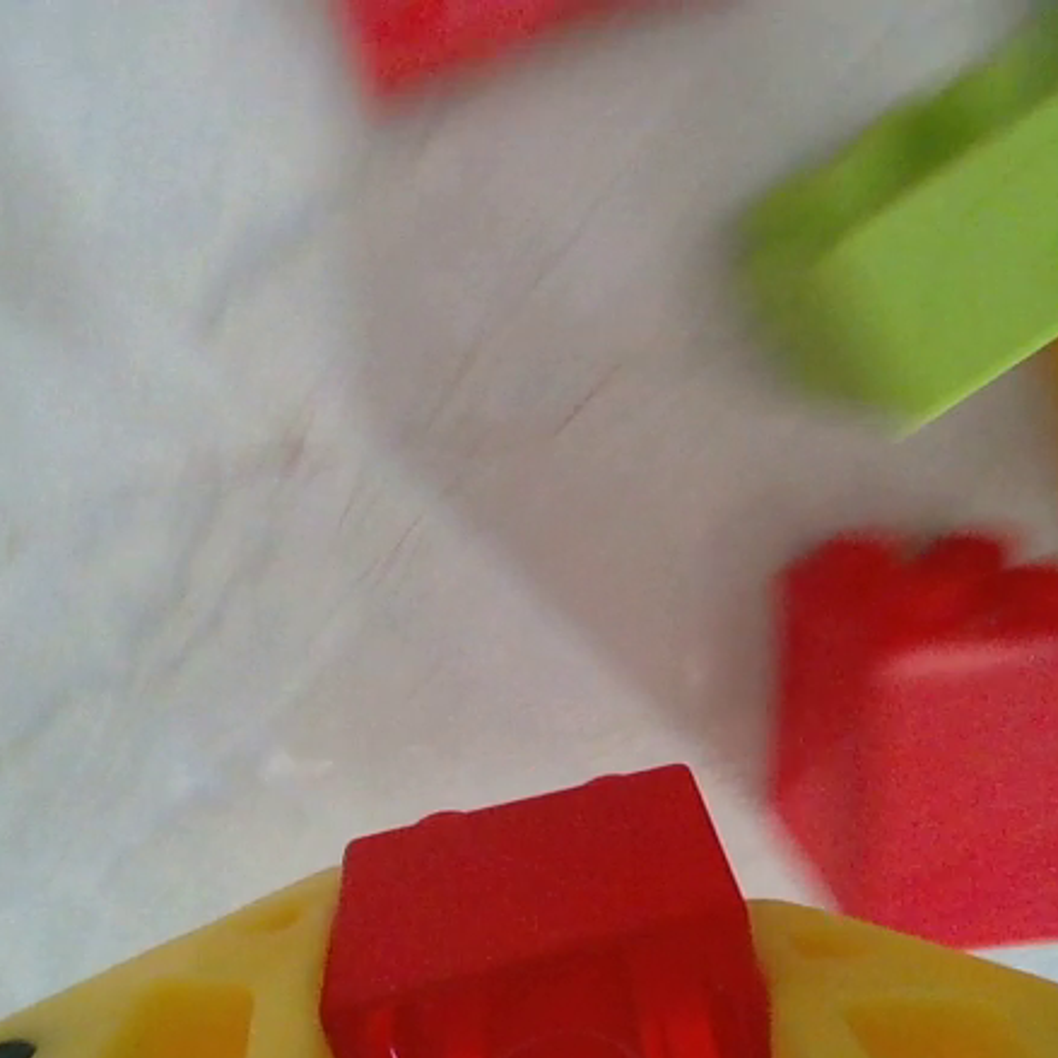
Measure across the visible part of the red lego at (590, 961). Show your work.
Actual size ≈ 3.2 cm
Edge pixels: (328, 961), (755, 961)
Apparent size = 755 - 328 = 427 px
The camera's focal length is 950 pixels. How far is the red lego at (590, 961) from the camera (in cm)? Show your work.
Distance from the camera = focal length × actual size / apparent size = 950 × 3.2 / 427 = 7.1 cm
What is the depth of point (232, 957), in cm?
7.5
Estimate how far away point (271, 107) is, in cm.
10.3
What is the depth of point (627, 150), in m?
0.108
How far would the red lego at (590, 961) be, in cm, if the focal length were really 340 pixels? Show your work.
Distance from the camera = focal length × actual size / apparent size = 340 × 3.2 / 427 = 2.5 cm
